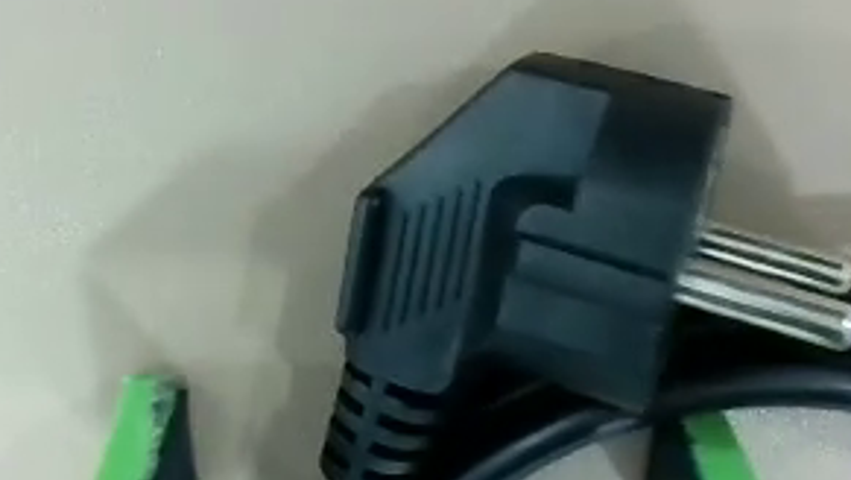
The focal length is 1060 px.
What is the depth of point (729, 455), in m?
0.124
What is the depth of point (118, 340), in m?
0.143
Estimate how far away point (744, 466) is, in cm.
12.2
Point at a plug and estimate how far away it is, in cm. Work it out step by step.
Position in the image: (539, 238)
Opposite edges: (493, 80), (600, 403)
Size in the image = √((600 − 493)² + (403 − 80)²) = 340 px
True size ≈ 3.6 cm
Distance = focal length × true size / size in the image = 1060 × 3.6 / 340 = 11.2 cm
